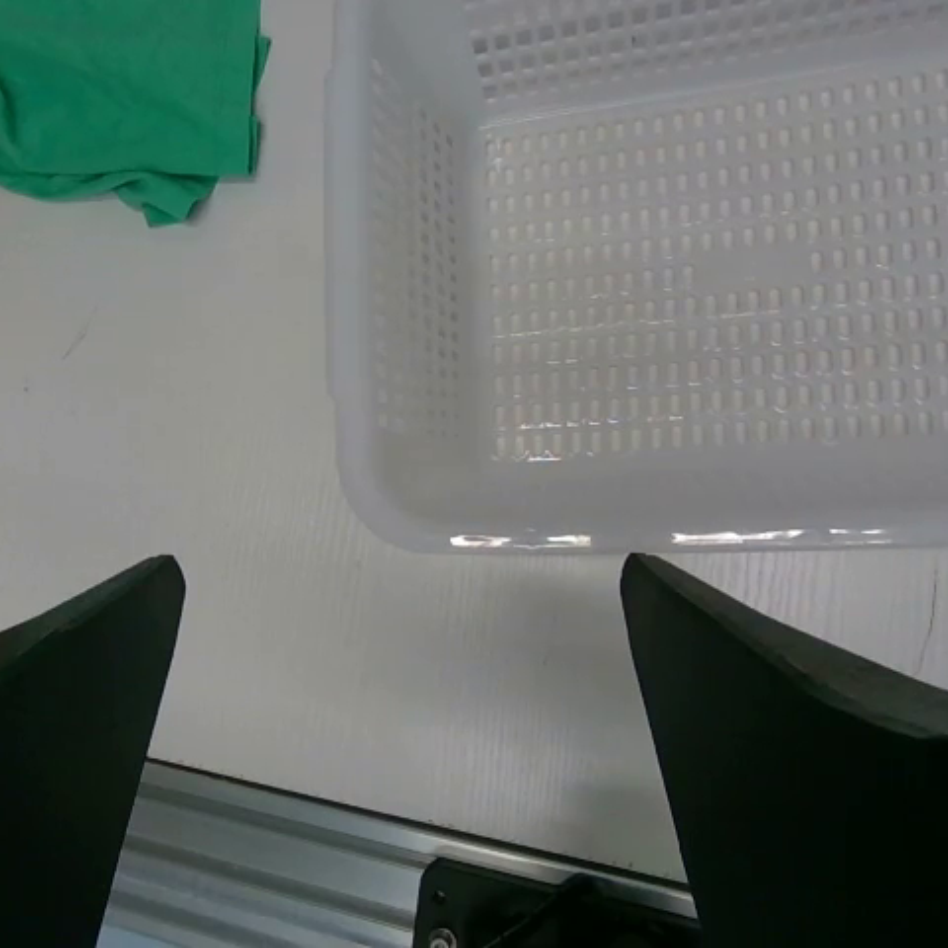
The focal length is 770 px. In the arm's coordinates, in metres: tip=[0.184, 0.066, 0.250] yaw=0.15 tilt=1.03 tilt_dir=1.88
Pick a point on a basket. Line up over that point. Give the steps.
Basket: pixel (682, 265)
Spot straight below the gripper: (533, 577)
Error right in the image ≈ 0.077 m
Error up in the image ≈ 0.150 m
Image right, in the arm's axes = (cos(yaw), sin(yaw)) = (cos(0.15), sin(0.15)) = (0.989, 0.149)
Image up, in the arm's axes = (-sin(yaw), cos(yaw)) = (-0.149, 0.989)
Move = error right * image right + error up * image up = 0.077 * (0.989, 0.149) + 0.150 * (-0.149, 0.989) = (0.054, 0.160) m
New position = tip + move = (0.184, 0.066) + (0.054, 0.160) = (0.238, 0.226) m
Length of the move = sqrt(0.054^2 + 0.160^2) = 0.169 m
Lined up already (within 0.02 m)? 0.169 >= 0.02, so no
